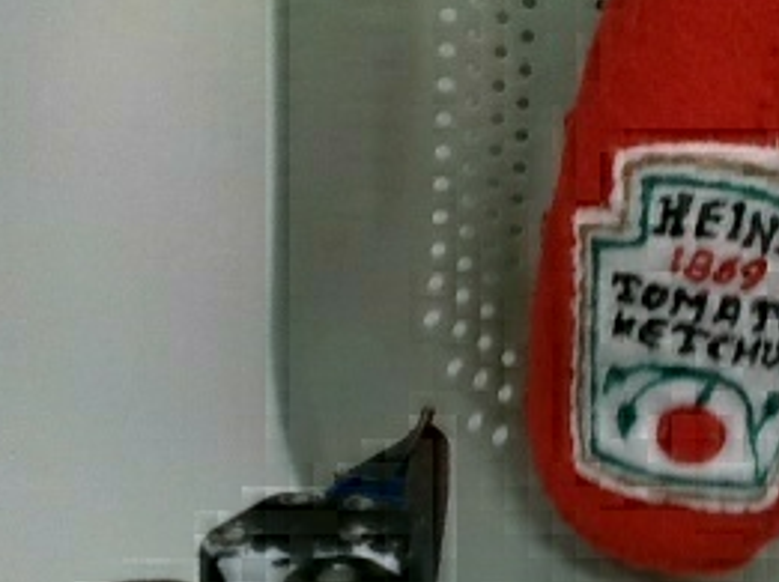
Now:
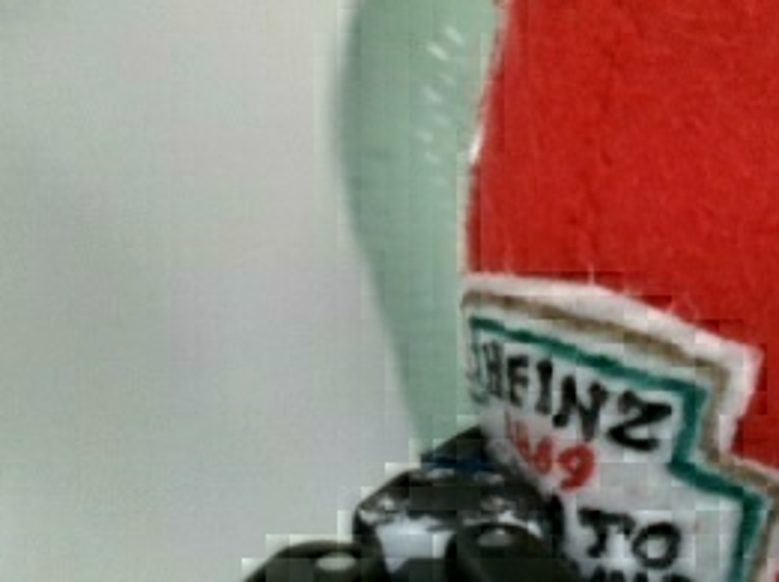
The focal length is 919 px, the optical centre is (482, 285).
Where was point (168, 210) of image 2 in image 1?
[63, 181]
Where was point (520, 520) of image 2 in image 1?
on the gripper
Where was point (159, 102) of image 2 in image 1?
[103, 26]
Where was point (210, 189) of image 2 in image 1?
[134, 171]
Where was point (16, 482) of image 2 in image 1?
out of view
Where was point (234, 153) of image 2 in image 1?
[185, 131]
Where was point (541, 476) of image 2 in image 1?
moved
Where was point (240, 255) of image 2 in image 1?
[144, 278]
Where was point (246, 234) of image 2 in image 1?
[163, 250]
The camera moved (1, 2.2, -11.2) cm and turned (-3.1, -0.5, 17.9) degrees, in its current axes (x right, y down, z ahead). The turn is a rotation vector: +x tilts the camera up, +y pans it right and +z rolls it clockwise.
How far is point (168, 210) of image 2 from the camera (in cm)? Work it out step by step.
In image 1: (63, 181)
Lens distortion: small
Corrected for the turn = (63, 181) rotated by (3.1, 0.5, -17.9) degrees = (52, 265)
Disparity in x = 52 - 168 = -116 px
Pixels from centre = 52 - 482 = -430 px
Depth = (focal length · move right - pixels from centre · move ahead) / disparity = (919 · 1 - (-430) · (-11.2)) / (-116) = (919 - 4816) / (-116) = -3897 / (-116) = 33.6 cm
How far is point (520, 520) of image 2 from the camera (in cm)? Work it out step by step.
In image 1: it moves with the camera, so can't triangulate
Estimated depth ≈ 11.7 cm
